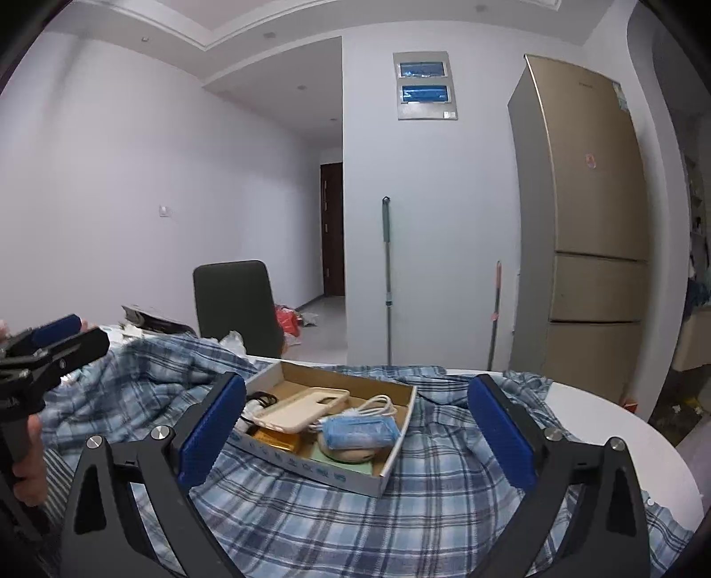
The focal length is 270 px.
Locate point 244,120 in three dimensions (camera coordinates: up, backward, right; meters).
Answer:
(1.786, -2.176, -1.111)

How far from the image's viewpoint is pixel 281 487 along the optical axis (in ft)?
0.775

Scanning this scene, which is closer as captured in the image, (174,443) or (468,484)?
(174,443)

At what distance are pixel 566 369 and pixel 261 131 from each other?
3.275m

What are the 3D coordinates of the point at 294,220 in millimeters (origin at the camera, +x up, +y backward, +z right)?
(1005, -3451, -787)

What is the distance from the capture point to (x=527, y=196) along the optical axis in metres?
1.029

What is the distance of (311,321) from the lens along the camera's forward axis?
10.441 ft

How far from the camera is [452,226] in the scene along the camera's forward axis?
4.287 ft

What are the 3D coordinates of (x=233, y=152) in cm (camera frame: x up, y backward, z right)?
(136.5, -214.6, -113.7)

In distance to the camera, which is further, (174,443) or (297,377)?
(297,377)

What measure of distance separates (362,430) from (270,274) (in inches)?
114.74

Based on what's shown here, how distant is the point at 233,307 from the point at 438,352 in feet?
3.552

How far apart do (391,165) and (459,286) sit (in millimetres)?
733

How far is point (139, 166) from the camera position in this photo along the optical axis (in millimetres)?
1224

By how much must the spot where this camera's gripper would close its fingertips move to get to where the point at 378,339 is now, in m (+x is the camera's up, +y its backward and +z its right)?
(-0.206, -1.401, 0.138)

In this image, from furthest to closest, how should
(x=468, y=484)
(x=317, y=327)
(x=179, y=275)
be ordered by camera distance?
(x=317, y=327)
(x=179, y=275)
(x=468, y=484)

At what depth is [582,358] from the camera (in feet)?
2.553

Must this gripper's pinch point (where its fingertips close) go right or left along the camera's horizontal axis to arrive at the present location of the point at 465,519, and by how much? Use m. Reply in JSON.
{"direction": "right", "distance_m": 0.107}

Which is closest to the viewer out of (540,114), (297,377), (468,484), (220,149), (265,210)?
(468,484)

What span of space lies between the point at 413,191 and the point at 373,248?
1.219 ft

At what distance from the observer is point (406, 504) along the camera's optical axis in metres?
0.215

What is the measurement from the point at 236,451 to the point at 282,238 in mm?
3151

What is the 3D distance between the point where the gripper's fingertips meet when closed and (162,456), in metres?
0.095

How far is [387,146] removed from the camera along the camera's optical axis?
1310 mm

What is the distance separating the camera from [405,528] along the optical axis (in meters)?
0.185

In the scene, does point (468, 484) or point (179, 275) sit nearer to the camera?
point (468, 484)

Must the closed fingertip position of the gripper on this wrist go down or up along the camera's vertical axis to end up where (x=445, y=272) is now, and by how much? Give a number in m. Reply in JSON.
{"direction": "up", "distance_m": 0.162}
